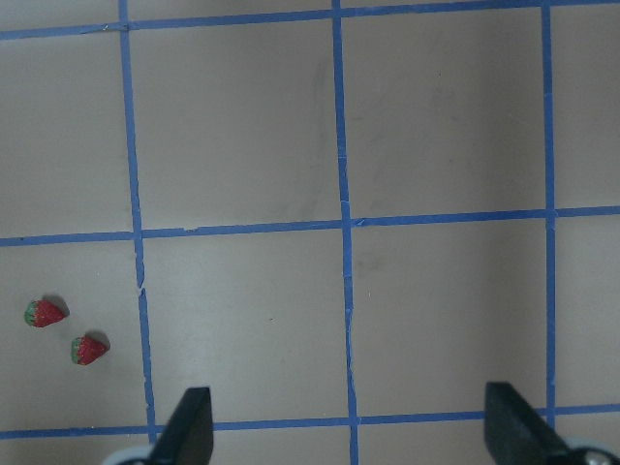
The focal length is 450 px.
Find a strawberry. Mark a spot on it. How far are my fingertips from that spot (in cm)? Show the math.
Where the fingertips would meet: at (345, 395), depth: about 16.0 cm
Strawberry: at (42, 314), depth: about 51.0 cm
Ahead = object depth - fingertip depth = 51.0 - 16.0 = 35.0 cm
Right of the fingertips: about -31.8 cm
Down from the fingertips: about 3.4 cm
Total distance = sqrt(ahead^2 + right^2 + down^2) = sqrt(35.0^2 + (-31.8)^2 + 3.4^2) = 47.4 cm
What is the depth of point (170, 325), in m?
0.54
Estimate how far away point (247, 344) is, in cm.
53.8
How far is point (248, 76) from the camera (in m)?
0.51
